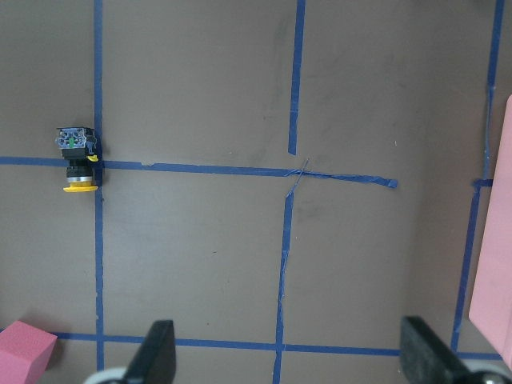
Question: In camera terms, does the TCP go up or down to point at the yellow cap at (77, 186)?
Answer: Up

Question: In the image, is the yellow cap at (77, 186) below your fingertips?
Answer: No

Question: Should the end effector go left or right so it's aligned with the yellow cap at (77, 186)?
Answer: Left

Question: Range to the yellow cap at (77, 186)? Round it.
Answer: 0.44 metres

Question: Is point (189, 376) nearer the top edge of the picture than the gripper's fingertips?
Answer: No

